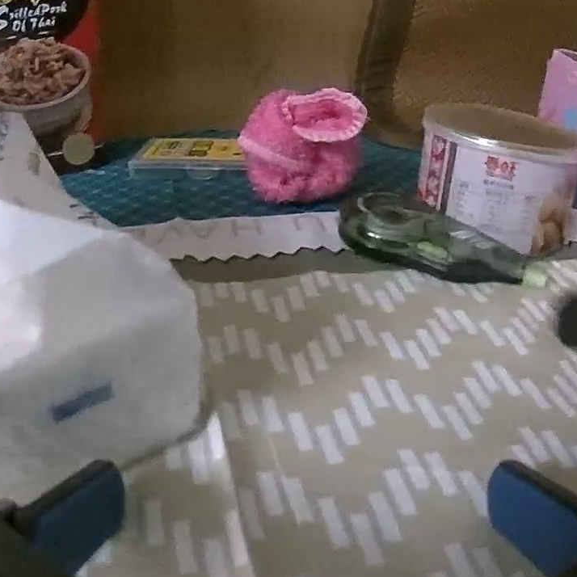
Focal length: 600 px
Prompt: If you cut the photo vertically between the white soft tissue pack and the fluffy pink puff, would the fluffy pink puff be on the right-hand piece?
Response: yes

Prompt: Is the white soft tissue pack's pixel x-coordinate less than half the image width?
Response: yes

